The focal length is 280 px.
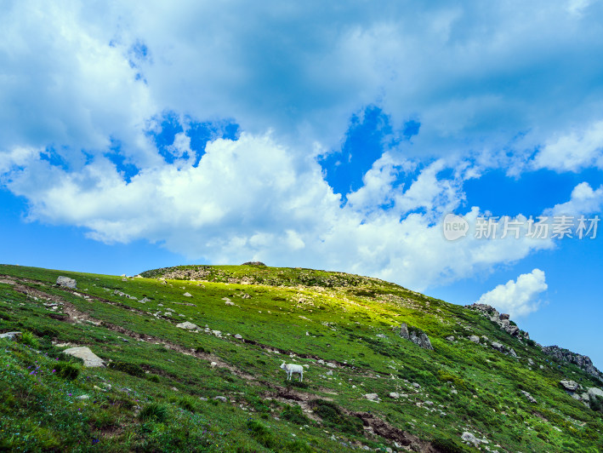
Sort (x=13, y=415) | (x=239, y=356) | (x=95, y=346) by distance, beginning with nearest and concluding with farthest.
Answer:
1. (x=13, y=415)
2. (x=95, y=346)
3. (x=239, y=356)

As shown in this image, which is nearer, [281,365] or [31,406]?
[31,406]

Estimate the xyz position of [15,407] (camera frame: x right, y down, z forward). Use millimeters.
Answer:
(-8301, 5267, 7773)

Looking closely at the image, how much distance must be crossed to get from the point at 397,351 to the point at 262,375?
3773cm

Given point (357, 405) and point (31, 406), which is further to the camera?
point (357, 405)

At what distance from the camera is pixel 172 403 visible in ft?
46.8

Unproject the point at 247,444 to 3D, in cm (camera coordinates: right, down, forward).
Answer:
(-241, 951, 1203)

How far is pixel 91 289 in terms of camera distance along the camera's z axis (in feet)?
164

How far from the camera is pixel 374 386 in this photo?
35073 mm

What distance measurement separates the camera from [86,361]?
16.5 m

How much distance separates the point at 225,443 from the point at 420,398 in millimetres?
32052

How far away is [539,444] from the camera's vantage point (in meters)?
34.2

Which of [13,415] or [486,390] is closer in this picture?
[13,415]

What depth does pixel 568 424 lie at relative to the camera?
44360 millimetres

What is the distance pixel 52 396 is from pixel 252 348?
32.0m

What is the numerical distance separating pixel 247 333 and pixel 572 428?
166 feet

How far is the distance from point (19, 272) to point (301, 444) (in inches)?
2724

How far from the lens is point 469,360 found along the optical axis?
64.8m

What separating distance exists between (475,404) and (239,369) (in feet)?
111

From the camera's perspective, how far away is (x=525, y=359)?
8044cm

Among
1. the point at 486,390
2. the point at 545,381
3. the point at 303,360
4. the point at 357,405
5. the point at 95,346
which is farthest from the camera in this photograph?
the point at 545,381

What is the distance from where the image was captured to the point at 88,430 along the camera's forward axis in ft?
27.3

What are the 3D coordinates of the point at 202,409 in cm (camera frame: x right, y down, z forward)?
(-556, 1029, 1538)
